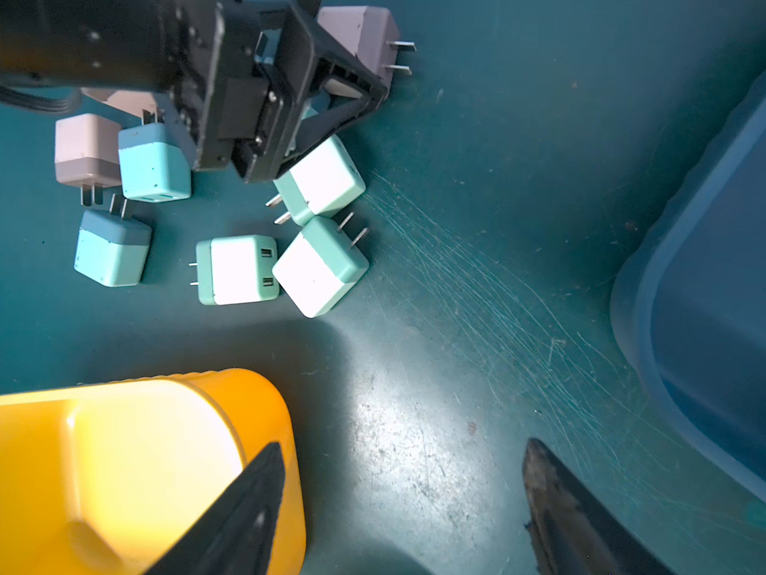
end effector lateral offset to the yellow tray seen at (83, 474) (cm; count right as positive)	-26.4
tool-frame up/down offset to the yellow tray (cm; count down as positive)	17.2
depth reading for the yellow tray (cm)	27.8
